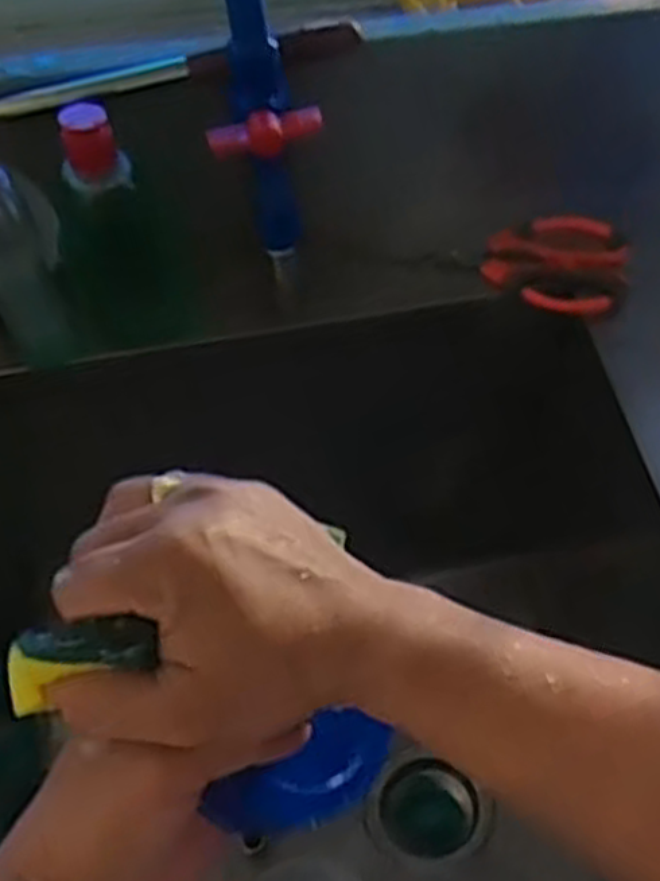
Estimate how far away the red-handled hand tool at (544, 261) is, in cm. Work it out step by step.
Edge pixels: (478, 258), (627, 287)
Real size parallel to the image plane ≈ 10.9 cm
Size in the image = √((627 - 478)² + (287 - 258)²) = 152 px
Focal length ≈ 1020 px
Distance from the camera = focal length × real size / size in the image = 1020 × 10.9 / 152 = 73.1 cm
